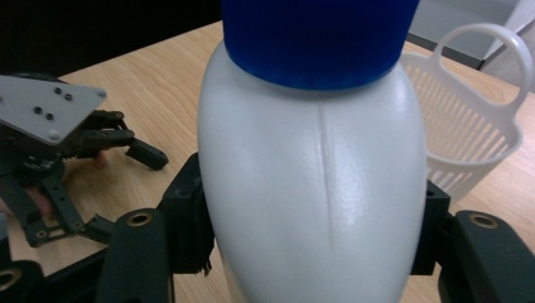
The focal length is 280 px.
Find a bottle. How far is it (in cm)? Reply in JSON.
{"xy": [313, 148], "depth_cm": 5.9}
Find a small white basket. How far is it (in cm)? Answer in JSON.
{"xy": [472, 129], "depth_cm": 23.3}
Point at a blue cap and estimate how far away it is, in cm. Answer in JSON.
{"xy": [311, 44], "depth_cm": 5.6}
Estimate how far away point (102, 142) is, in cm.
25.8
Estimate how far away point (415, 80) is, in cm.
28.4
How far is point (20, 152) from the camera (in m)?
0.197
